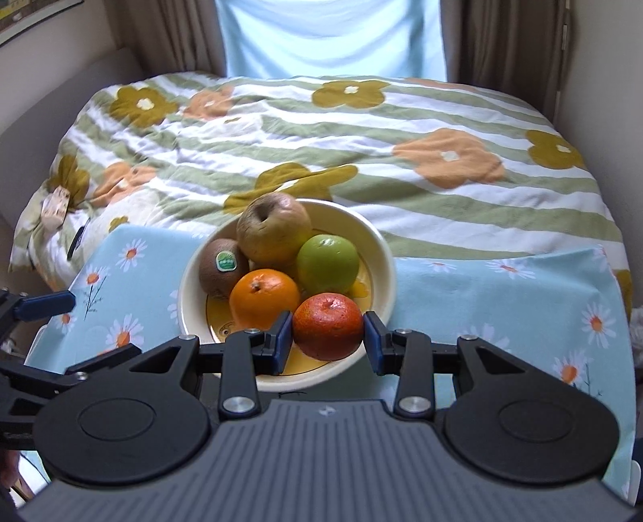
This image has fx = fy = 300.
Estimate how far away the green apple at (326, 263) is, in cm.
25.2
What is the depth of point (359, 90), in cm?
93.1
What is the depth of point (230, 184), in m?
0.718
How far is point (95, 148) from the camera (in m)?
0.838
